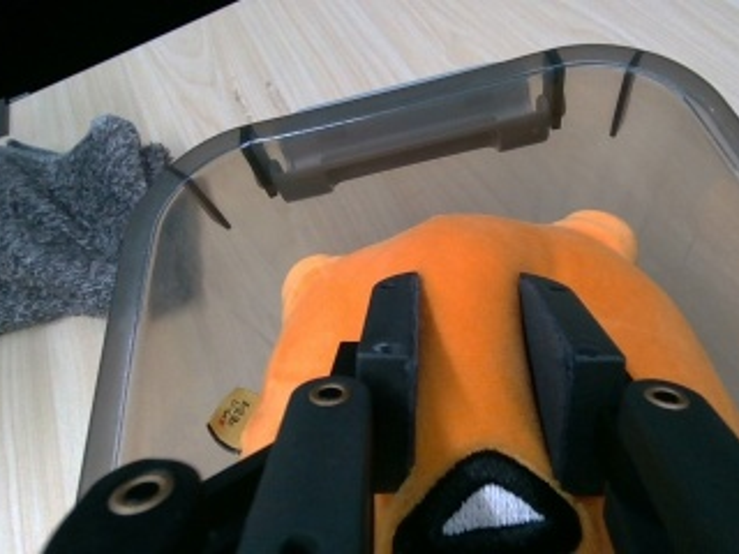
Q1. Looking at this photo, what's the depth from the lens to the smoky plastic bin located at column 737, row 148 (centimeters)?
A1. 11.5

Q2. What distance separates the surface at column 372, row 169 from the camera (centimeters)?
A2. 16.7

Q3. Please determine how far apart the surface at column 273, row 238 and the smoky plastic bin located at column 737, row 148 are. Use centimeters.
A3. 14.0

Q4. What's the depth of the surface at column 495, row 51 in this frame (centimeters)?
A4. 33.7

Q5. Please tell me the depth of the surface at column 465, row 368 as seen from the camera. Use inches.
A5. 3.3

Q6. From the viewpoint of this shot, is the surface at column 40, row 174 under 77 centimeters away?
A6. Yes.

